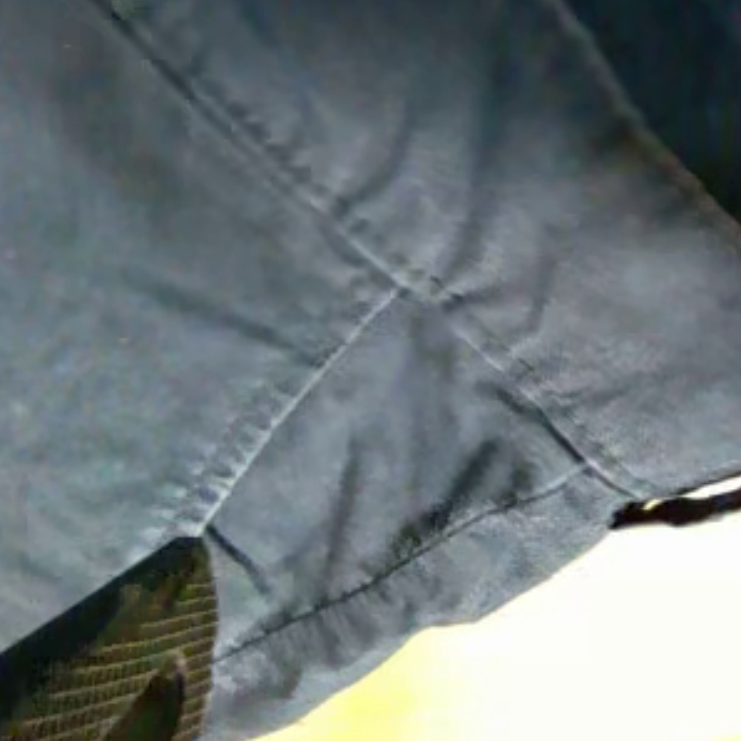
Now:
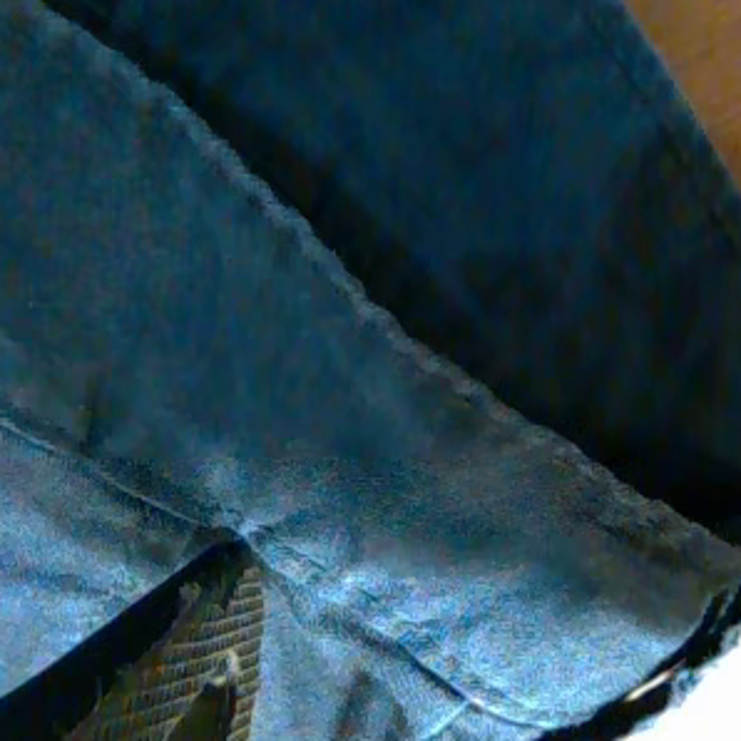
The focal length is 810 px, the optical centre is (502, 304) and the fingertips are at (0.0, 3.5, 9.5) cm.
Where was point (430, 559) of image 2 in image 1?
[591, 336]
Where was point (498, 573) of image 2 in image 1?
[643, 353]
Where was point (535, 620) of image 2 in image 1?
[663, 397]
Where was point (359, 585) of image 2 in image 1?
[521, 355]
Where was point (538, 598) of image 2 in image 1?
[670, 377]
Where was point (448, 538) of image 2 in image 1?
[613, 318]
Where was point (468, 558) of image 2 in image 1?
[624, 338]
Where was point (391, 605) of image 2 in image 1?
[545, 375]
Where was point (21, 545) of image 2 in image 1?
[238, 296]
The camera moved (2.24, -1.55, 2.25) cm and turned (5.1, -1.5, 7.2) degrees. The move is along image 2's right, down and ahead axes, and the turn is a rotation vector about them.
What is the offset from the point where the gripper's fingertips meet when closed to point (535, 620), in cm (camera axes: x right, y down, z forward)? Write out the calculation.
In image 1: (663, 397)
Lens distortion: small
Without the rotation = (663, 397) rotated by (-5.1, 1.5, -7.2) degrees = (703, 449)
Disparity in y = 449 - 620 = -171 px
Pixels from centre = 449 - 304 = 145 px
Depth = (focal length * move down - pixels from centre * move ahead) / disparity = (810 * (-1.55) - 145 * 2.25) / (-171) = (-1255.5 - 326.25) / (-171) = -1581.75 / (-171) = 9.2 cm
Right of the camera = (x - centre x) * depth / focal length = (535 - 502) * 9.2 / 810 = 0.4 cm
Down from the camera = (y - centre y) * depth / focal length = (620 - 304) * 9.2 / 810 = 3.6 cm
From the fingertips = (right, down, depth) - fingertips = (0.4, 3.6, 9.2) - (0.0, 3.5, 9.5) = (0.4, 0.1, -0.3) cm
Between the fingers? yes
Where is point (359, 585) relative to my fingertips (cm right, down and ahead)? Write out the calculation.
In image 1: (521, 355)
Lens distortion: small
Without the rotation = (521, 355) rotated by (-5.1, 1.5, -7.2) degrees = (553, 424)
Disparity in x = 553 - 359 = 194 px
Pixels from centre = 553 - 502 = 51 px
Depth = (focal length * move right - pixels from centre * move ahead) / disparity = (810 * 2.24 - 51 * 2.25) / 194 = (1814.4 - 114.75) / 194 = 1699.65 / 194 = 8.8 cm
Right of the camera = (x - centre x) * depth / focal length = (359 - 502) * 8.8 / 810 = -1.6 cm
Down from the camera = (y - centre y) * depth / focal length = (585 - 304) * 8.8 / 810 = 3.1 cm
From the fingertips = (right, down, depth) - fingertips = (-1.6, 3.1, 8.8) - (0.0, 3.5, 9.5) = (-1.6, -0.4, -0.7) cm
Between the fingers? yes
